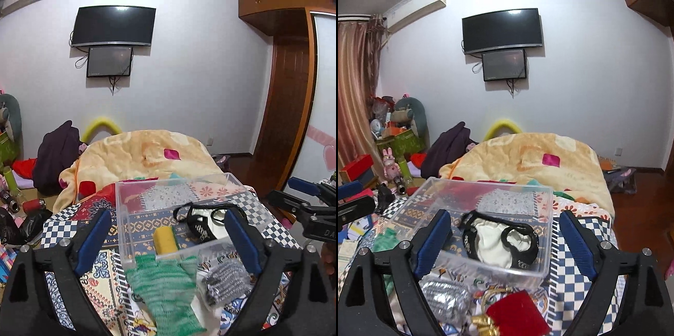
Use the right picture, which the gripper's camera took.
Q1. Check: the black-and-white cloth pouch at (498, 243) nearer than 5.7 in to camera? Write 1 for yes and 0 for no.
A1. 0

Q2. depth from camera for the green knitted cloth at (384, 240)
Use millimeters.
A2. 165 mm

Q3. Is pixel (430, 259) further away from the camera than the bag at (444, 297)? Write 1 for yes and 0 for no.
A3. 0

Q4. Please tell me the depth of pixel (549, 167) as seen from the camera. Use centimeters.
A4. 65.6 cm

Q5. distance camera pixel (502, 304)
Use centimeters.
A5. 14.3 cm

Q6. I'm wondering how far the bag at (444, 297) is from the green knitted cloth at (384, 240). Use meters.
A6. 0.118 m

